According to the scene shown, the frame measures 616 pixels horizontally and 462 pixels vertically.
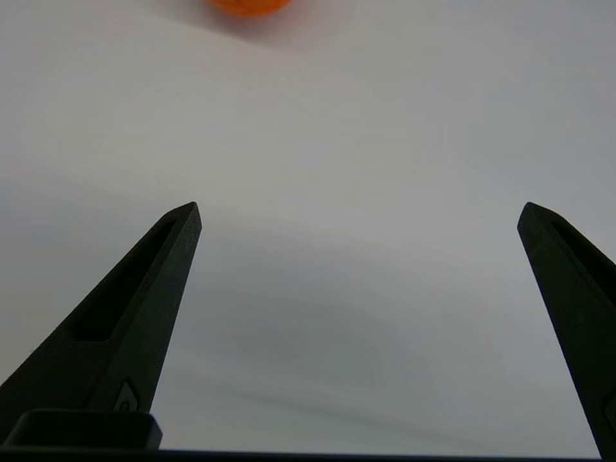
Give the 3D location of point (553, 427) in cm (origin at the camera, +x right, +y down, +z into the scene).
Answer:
(23.2, 18.5, 38.0)

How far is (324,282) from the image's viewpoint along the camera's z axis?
33.2 cm

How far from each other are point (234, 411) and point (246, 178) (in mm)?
177

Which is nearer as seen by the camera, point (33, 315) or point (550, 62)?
point (33, 315)

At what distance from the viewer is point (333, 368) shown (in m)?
0.327

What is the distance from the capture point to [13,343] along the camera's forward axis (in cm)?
26.6

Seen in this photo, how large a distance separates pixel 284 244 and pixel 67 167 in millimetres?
170

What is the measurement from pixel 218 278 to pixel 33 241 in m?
0.135

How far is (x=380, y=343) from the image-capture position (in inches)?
13.42

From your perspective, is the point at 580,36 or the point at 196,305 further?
the point at 580,36

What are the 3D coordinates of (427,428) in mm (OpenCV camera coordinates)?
(102, 168, 346)

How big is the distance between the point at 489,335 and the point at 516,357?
0.036 meters

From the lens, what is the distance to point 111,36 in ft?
1.002

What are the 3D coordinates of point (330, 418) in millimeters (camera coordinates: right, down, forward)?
(18, 148, 322)

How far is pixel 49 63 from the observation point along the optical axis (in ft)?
0.948

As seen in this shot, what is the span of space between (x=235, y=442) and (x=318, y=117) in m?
0.261

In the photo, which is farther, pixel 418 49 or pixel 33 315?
pixel 418 49

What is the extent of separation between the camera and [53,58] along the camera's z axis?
29.0 cm

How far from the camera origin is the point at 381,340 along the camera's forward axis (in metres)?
0.342

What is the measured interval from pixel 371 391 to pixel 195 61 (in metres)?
0.299

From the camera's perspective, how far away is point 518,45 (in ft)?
1.366
